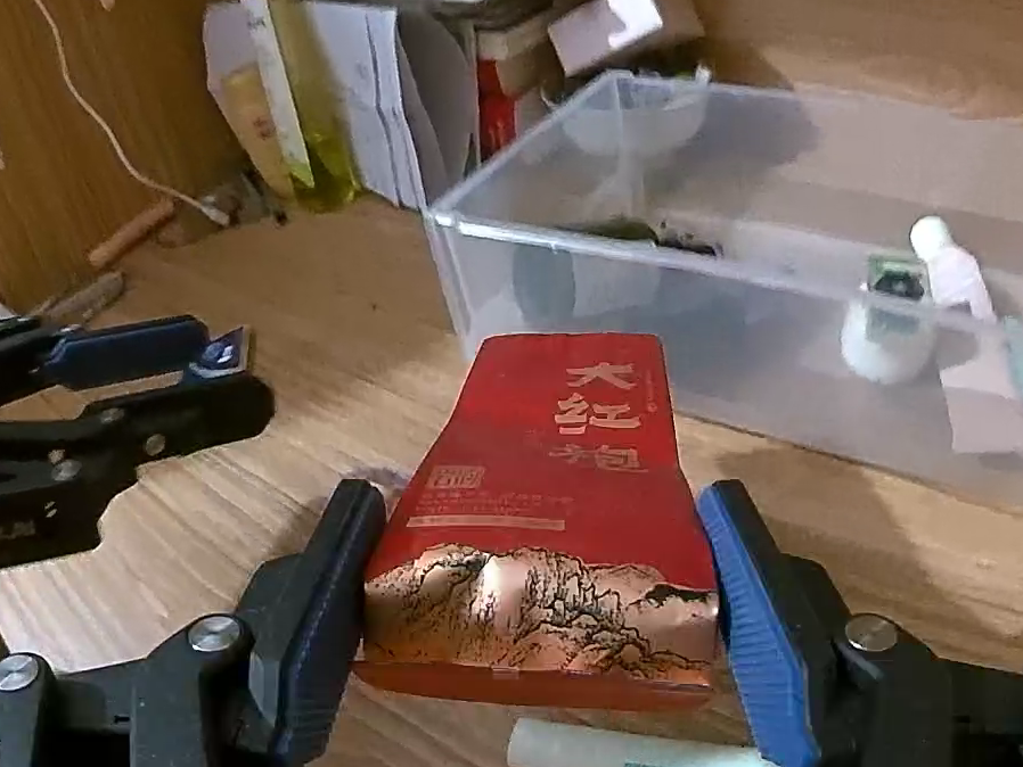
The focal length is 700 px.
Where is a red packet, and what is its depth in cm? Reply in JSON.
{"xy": [545, 562], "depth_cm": 10.1}
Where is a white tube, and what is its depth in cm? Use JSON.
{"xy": [602, 757], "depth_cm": 15.5}
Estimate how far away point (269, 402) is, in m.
0.183
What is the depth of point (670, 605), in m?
0.095
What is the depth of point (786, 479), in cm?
23.3
